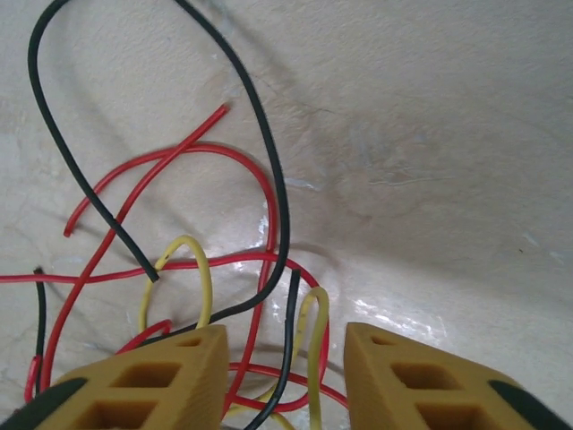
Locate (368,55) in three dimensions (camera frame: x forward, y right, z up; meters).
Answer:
(0.117, 0.028, 0.052)

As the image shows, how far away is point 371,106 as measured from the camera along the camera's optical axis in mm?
120

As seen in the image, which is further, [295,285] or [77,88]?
[77,88]

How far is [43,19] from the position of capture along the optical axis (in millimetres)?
140

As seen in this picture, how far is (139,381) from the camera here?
0.073 m

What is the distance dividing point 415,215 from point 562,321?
5.9 cm

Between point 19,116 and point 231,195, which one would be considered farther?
point 19,116

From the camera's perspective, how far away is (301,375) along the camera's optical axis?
15.0cm

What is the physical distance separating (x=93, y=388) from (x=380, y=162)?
103 mm

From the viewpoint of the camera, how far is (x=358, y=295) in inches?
5.33

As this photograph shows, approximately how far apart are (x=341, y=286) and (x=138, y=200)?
9.5 centimetres

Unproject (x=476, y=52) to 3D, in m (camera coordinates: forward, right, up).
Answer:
(0.108, 0.060, 0.050)

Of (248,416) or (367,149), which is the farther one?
(248,416)

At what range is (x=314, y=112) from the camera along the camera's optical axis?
0.126 metres

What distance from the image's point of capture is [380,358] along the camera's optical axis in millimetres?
72

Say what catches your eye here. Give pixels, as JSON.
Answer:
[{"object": "black strand", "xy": [287, 340]}]

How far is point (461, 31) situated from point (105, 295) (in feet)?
0.602

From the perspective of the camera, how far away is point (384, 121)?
0.120 metres
